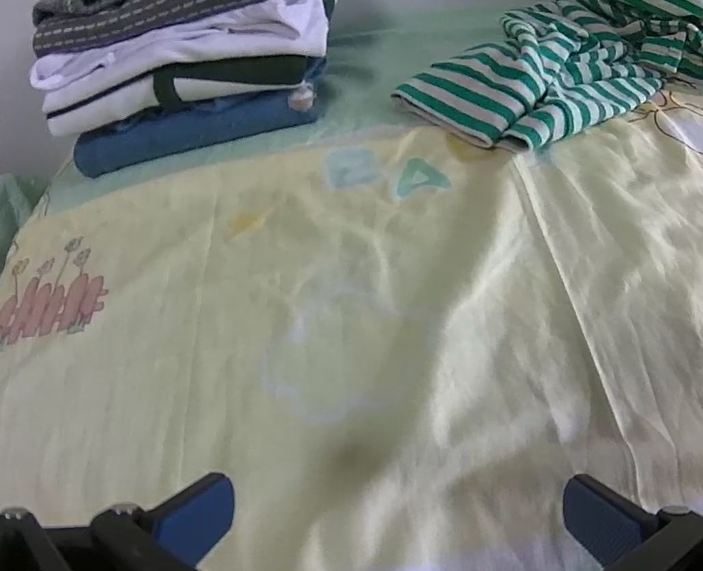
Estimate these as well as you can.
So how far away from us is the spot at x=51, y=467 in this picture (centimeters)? about 25 cm
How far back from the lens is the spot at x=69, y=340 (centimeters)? about 30 cm
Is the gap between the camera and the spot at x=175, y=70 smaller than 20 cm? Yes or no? no
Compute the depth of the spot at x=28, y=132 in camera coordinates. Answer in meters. about 0.56 m
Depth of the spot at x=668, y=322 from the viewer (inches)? about 9 in
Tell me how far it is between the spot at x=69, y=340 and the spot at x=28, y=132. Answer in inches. about 17 in
